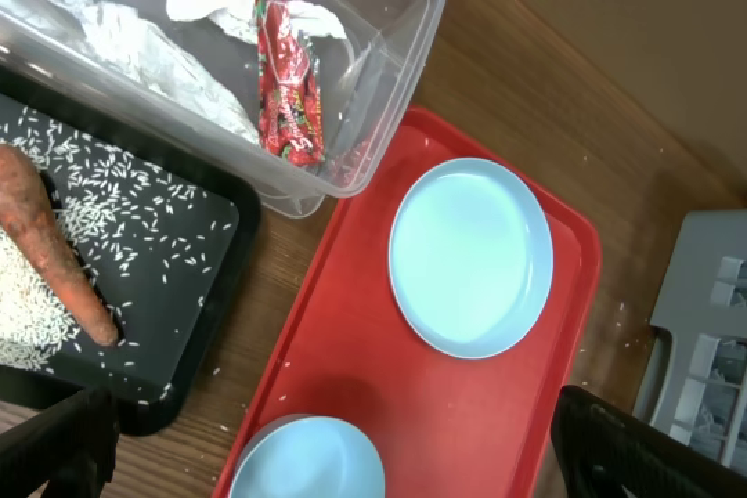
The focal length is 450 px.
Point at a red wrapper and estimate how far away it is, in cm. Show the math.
Location: (289, 123)
Endpoints: (259, 84), (316, 80)
Span in pixels = √((316 − 259)² + (84 − 80)²) = 57 px
Real span ≈ 4.6 cm
Distance from the camera = focal length × real span ÷ span in pixels = 450 × 4.6 ÷ 57 = 36.3 cm
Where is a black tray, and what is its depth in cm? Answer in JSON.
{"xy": [35, 389], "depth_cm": 29.5}
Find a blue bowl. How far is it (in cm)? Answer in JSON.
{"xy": [307, 457], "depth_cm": 36.6}
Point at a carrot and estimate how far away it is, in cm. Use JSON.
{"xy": [3, 177], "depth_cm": 27.0}
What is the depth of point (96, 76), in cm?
24.3
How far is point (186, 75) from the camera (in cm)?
33.1
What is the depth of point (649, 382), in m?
0.516
